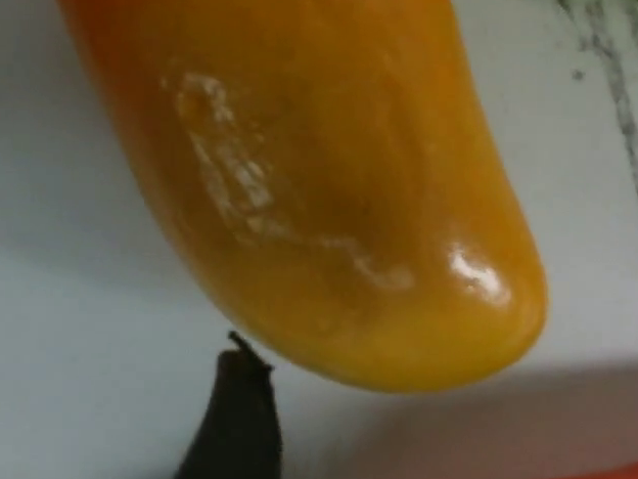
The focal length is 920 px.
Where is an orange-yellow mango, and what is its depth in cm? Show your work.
Location: (279, 103)
Endpoints: (125, 152), (457, 25)
Size in pixels = sqrt((457 - 125)**2 + (152 - 25)**2) = 355 px
Actual size ~ 5.9 cm
Depth = focal length * actual size / size in pixels = 920 * 5.9 / 355 = 15.3 cm
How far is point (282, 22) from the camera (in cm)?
13.9
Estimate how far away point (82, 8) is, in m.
0.14
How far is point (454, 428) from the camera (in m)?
0.21
